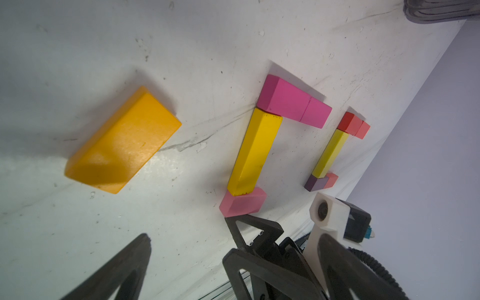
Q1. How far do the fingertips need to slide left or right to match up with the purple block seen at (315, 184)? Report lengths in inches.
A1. 6 inches right

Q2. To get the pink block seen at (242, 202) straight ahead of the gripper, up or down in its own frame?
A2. down

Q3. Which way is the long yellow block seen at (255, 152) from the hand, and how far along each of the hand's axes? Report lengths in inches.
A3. 1 inch right / 0 inches up / 3 inches forward

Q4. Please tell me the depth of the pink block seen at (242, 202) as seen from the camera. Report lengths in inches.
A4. about 8 inches

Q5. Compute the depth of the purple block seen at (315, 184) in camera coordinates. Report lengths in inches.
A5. about 13 inches

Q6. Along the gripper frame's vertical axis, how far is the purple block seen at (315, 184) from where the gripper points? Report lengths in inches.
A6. 4 inches down

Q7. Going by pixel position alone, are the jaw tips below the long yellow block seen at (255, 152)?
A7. yes

